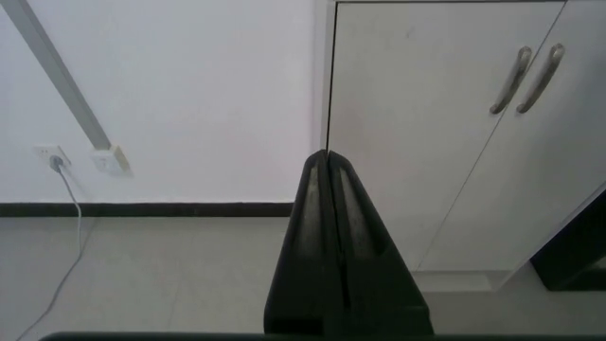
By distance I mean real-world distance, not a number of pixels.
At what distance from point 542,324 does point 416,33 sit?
814 millimetres

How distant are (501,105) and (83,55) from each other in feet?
2.362

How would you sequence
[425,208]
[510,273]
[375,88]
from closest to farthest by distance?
1. [375,88]
2. [425,208]
3. [510,273]

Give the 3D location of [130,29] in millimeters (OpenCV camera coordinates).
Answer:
(-316, -265, 560)

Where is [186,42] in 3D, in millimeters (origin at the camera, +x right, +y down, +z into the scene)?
(-219, -248, 577)

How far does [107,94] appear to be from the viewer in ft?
2.119

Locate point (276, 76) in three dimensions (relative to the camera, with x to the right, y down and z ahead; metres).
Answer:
(-0.053, -0.198, 0.624)

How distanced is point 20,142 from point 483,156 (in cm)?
98.8

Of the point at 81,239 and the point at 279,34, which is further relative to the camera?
the point at 81,239

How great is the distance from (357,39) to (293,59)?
29.3cm

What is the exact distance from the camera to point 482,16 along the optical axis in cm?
31.8

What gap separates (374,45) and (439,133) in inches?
6.55

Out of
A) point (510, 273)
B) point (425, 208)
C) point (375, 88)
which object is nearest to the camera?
point (375, 88)

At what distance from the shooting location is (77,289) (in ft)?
2.562

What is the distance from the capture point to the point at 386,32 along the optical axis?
324 millimetres

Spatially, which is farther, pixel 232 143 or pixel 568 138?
pixel 232 143

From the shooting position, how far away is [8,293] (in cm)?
77.6

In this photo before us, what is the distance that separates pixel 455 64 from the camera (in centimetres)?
35.5

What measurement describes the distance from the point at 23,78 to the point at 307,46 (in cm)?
58.1

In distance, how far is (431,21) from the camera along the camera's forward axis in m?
0.318

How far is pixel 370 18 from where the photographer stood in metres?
0.313

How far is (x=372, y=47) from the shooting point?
335 millimetres

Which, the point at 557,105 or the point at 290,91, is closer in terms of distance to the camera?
the point at 557,105
